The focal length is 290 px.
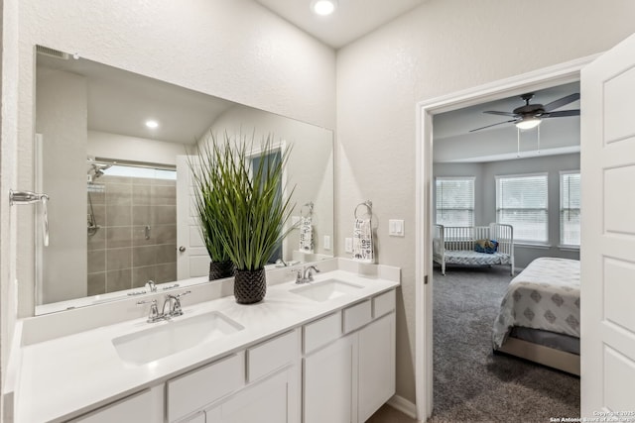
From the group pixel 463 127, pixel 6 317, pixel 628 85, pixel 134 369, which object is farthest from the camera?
pixel 463 127

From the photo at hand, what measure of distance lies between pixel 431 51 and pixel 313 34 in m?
0.87

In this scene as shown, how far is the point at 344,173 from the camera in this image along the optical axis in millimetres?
2309

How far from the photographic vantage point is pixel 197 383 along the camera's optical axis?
981 mm

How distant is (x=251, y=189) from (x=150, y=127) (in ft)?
1.93

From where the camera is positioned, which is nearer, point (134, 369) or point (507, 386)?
point (134, 369)

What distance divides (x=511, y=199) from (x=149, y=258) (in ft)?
23.1

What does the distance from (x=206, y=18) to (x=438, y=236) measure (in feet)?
19.8

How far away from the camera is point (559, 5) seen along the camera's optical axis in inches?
54.3

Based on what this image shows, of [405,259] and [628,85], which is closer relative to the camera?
[628,85]

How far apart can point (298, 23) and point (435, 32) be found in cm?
92

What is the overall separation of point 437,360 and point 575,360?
1041 millimetres

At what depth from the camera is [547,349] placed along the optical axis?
8.00 feet

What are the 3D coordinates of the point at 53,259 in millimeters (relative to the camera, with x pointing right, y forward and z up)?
(-1065, 1166, -192)

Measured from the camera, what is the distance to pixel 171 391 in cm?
92

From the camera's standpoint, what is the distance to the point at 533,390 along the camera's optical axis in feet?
7.05

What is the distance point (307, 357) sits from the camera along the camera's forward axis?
4.45 feet

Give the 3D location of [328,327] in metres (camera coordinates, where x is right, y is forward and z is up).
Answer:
(0.06, 1.47, -0.59)

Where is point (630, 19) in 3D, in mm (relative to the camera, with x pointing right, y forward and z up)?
(1311, 1213, 806)

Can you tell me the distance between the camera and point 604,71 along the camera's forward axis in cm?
119

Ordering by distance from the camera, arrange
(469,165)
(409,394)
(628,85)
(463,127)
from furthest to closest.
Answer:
(469,165), (463,127), (409,394), (628,85)

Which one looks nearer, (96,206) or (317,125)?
(96,206)

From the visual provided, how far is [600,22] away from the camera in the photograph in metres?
1.28
